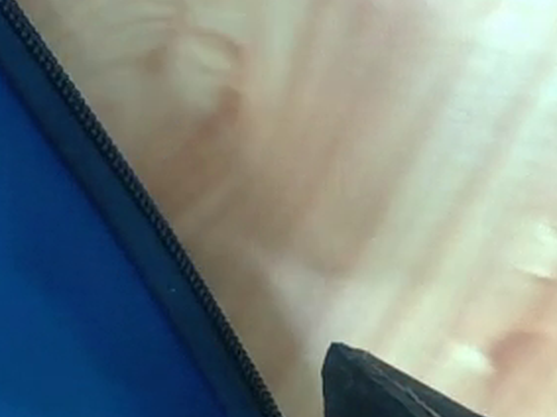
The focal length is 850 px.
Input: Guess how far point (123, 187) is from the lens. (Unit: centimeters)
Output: The depth is 14.4 centimeters.
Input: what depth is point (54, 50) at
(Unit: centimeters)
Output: It's 15.4 centimeters away.
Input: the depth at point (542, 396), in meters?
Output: Around 0.184 meters.
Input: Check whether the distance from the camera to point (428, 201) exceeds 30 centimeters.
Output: no
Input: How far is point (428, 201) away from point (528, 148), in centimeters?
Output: Just about 1.9 centimeters.
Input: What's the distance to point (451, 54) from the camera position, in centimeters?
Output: 16.1 centimeters or so.
